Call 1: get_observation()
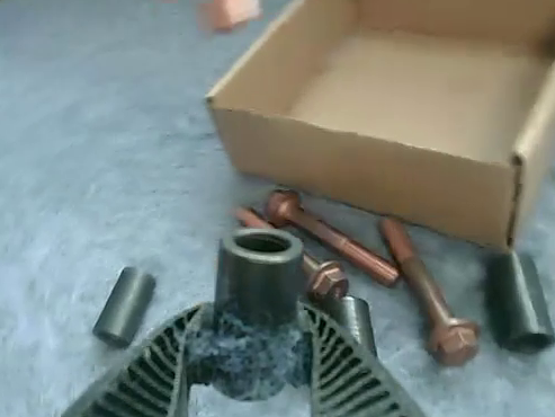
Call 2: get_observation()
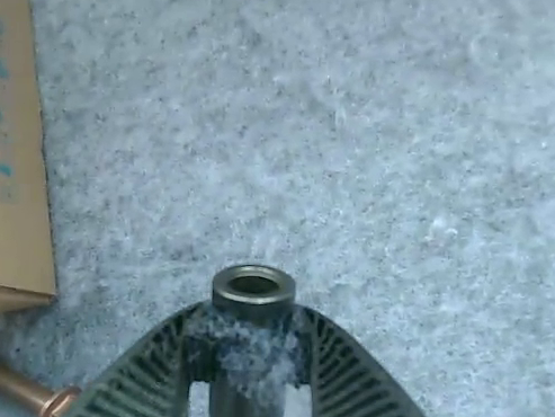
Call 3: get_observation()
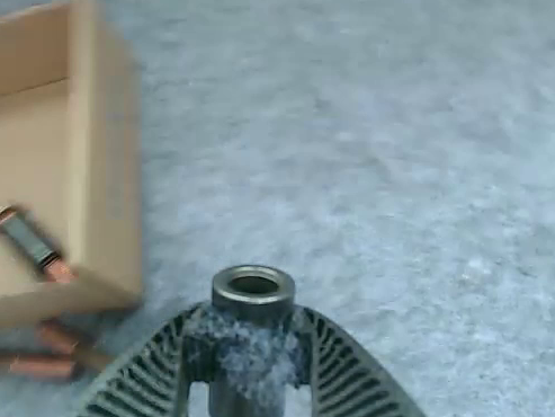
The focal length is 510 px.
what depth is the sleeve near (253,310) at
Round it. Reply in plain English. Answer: That's 0.10 m.
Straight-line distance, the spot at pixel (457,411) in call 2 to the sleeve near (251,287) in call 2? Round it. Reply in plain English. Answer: Close to 0.09 m.
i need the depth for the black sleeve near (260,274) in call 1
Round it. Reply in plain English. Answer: Roughly 0.10 m.
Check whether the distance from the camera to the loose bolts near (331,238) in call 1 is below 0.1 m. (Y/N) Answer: N
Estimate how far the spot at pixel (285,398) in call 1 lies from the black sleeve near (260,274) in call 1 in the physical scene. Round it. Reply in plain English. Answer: Roughly 0.11 m.
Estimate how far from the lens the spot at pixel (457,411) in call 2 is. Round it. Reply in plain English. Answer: 0.16 m from the camera.
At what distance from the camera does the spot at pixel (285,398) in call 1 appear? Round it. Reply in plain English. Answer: 0.20 m from the camera.
